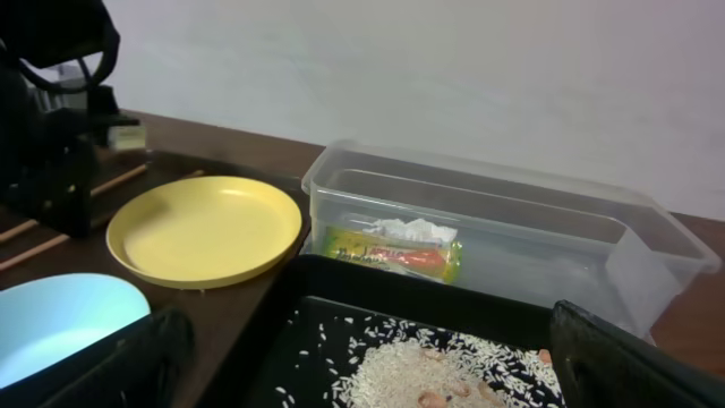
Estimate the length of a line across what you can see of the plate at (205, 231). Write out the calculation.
Physical size: about 18.0 cm
Edges: (108, 232), (298, 232)
Apparent size = 298 - 108 = 190 px
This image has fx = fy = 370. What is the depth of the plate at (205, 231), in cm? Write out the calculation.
Depth = focal length * physical size / apparent size = 370 * 18.0 / 190 = 35.1 cm
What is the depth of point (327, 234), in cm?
35.5
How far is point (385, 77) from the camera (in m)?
0.562
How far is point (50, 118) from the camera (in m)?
0.305
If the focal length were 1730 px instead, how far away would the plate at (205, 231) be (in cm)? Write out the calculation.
Depth = focal length * physical size / apparent size = 1730 * 18.0 / 190 = 163.9 cm
